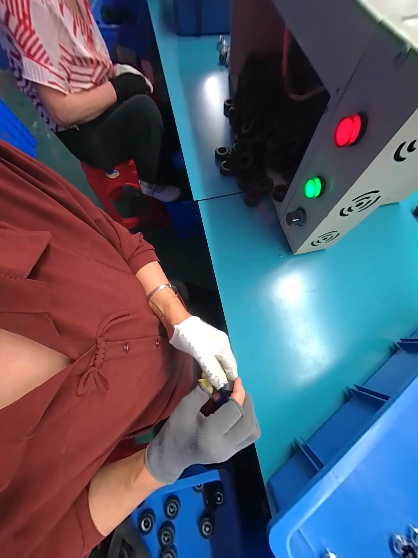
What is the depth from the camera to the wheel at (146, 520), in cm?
44.6
